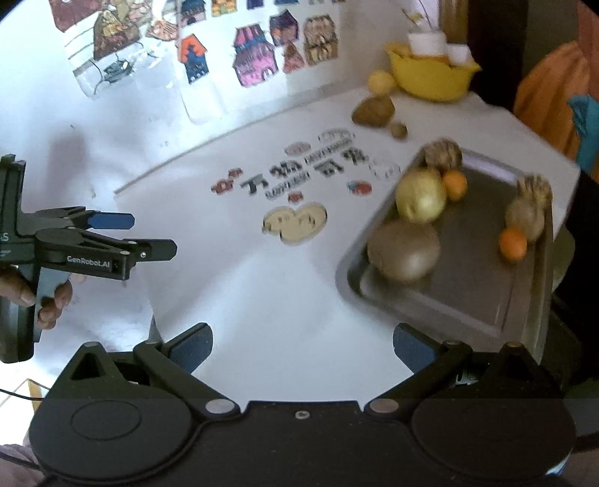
What's nearer the camera in this picture, the point at (293, 223) or the large brown fruit located at (404, 251)? Tell me briefly.
Answer:
the large brown fruit located at (404, 251)
Camera distance of the yellow pear-like fruit located at (421, 197)? Round it. Tell me briefly.
Answer:
About 28 centimeters.
So how far away from us is the metal tray located at (468, 300) in this picture? Round it. Tell me briefly.
Answer:
26 centimeters from the camera.
